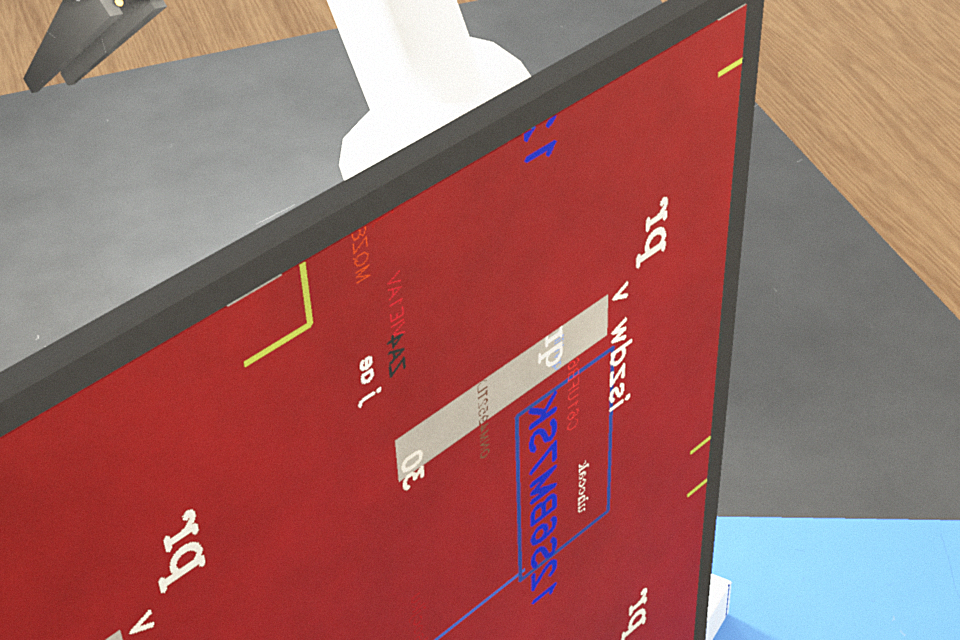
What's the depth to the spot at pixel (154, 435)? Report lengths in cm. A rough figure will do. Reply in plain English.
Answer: It's about 35 centimetres away.
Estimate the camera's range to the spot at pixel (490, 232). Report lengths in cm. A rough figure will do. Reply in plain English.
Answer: I'd say 41 centimetres.
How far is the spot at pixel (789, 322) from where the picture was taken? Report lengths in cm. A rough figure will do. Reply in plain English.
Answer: Roughly 104 centimetres from the viewpoint.
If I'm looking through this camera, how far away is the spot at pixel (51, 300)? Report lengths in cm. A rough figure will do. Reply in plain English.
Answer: Maybe 109 centimetres.
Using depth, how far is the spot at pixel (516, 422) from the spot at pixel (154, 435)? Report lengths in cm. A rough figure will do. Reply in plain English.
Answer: ~13 centimetres
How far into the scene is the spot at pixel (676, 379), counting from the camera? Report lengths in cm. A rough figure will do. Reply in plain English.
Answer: That's 52 centimetres.
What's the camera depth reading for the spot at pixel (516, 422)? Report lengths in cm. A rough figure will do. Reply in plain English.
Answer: 46 centimetres, roughly.
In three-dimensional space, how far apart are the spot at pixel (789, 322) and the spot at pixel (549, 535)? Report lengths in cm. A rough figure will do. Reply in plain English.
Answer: About 57 centimetres apart.
